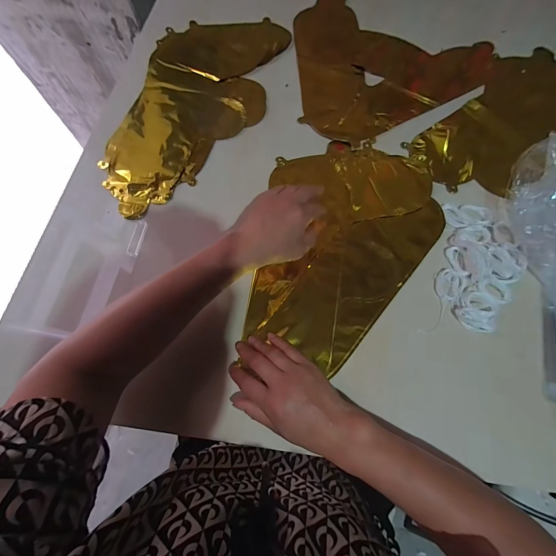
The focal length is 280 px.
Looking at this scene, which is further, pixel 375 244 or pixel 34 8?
pixel 34 8

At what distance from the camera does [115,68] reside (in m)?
0.888

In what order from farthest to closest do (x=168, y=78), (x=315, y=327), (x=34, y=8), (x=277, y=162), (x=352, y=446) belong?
(x=34, y=8) > (x=168, y=78) > (x=277, y=162) > (x=315, y=327) > (x=352, y=446)

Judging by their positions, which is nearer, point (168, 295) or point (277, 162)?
point (168, 295)

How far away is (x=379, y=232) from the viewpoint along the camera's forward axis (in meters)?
0.424

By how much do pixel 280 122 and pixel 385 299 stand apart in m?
0.358

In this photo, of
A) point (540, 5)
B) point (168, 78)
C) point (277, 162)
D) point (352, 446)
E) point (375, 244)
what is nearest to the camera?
point (352, 446)

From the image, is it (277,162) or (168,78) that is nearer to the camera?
(277,162)

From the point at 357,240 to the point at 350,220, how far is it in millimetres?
35

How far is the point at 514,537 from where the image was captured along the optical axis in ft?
0.804

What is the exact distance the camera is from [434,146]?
1.549ft

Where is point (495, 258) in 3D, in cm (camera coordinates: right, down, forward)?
(31.3, -2.8, 39.7)

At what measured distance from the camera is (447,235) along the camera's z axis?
423 mm

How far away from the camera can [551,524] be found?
57.3 centimetres

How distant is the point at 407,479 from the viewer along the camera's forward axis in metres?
0.265

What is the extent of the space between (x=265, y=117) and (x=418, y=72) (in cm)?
32.4

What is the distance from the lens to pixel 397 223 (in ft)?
1.409

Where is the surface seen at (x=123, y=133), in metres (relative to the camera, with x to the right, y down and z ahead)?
(-0.265, -0.248, 0.474)

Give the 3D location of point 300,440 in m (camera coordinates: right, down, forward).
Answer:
(0.023, 0.164, 0.279)

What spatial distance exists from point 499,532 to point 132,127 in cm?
70.6

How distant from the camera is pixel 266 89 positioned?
52.6 cm

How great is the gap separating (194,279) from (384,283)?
0.258 metres

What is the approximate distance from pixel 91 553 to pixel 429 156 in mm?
609
